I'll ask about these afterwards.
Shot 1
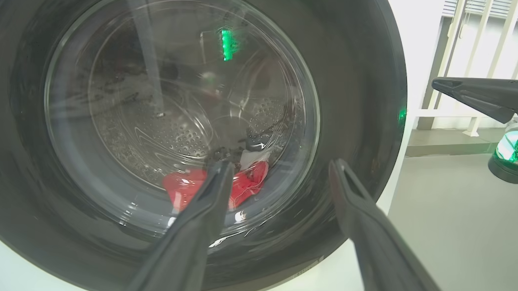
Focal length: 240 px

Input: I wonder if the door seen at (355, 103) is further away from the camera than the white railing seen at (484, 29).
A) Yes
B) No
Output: B)
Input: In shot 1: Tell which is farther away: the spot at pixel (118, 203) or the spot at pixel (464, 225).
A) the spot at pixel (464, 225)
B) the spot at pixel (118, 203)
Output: A)
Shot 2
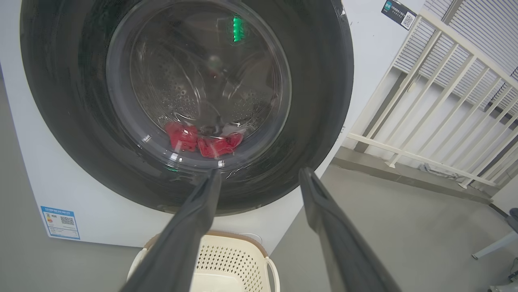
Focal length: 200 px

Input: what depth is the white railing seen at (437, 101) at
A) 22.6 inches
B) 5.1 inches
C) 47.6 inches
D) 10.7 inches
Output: C)
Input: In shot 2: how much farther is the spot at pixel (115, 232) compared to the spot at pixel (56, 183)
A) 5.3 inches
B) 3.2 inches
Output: B)
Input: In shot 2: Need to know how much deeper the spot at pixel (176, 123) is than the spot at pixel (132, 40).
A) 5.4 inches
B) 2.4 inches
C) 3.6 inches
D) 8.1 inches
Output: A)
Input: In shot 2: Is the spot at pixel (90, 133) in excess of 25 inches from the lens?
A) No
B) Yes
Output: A)
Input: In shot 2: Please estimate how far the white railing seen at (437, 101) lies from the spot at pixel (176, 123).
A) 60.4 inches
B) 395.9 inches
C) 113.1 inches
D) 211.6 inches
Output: A)
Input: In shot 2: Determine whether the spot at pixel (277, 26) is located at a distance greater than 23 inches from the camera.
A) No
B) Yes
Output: A)
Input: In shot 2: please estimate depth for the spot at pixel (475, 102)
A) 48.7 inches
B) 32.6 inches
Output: A)
